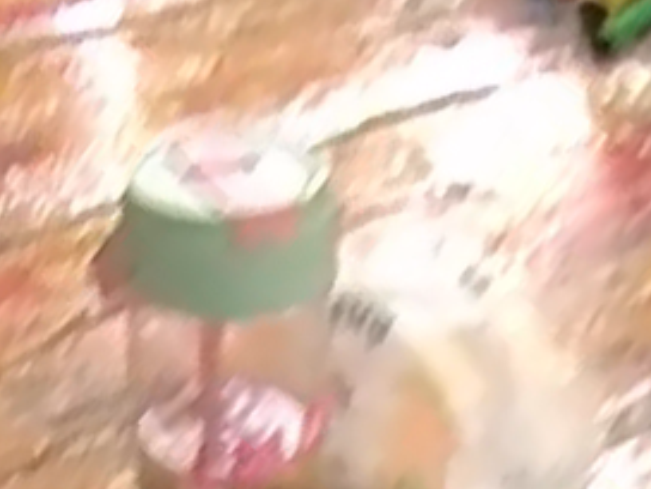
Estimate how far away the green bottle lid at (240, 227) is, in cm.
61.3
